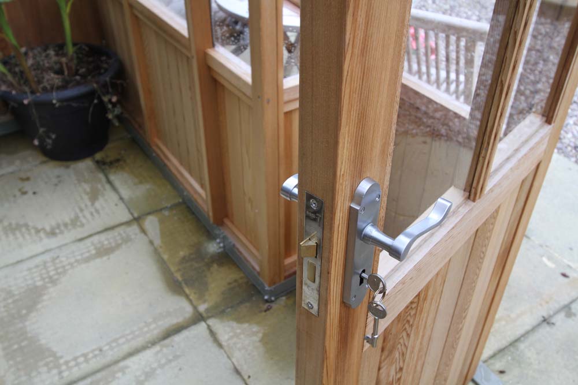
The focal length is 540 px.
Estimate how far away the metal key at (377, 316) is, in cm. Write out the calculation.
Endpoints: (382, 287), (375, 347)
Real span ≈ 9.8 cm
Span in the image = sqrt((382 - 375)^2 + (347 - 287)^2) = 60 px
Distance from the camera = focal length * real span / span in the image = 540 * 9.8 / 60 = 88.2 cm
